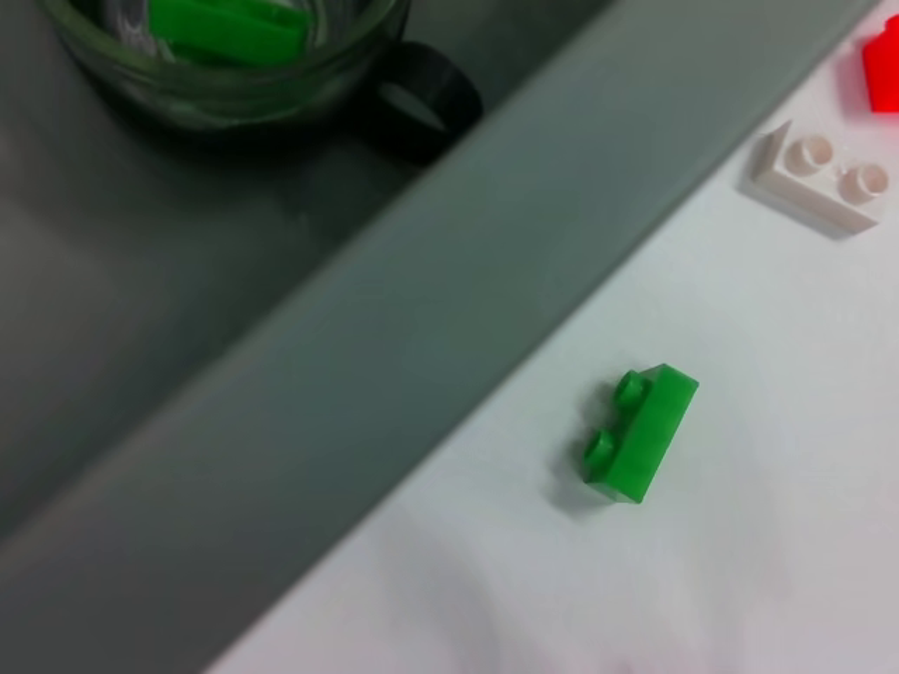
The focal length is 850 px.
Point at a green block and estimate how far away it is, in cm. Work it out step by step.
Location: (622, 459)
Opposite edges: (605, 493), (668, 366)
Apparent size = √((668 - 605)² + (493 - 366)²) = 142 px
Actual size ≈ 3.3 cm
Distance = focal length × actual size / apparent size = 850 × 3.3 / 142 = 19.8 cm
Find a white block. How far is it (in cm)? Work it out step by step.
Location: (804, 169)
Opposite edges: (767, 148), (883, 206)
Apparent size = √((883 - 767)² + (206 - 148)²) = 130 px
Actual size ≈ 3.2 cm
Distance = focal length × actual size / apparent size = 850 × 3.2 / 130 = 20.9 cm
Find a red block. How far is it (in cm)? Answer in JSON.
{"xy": [881, 52], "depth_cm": 22.8}
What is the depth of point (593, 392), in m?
0.208
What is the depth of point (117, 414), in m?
0.188
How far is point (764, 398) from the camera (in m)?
0.214
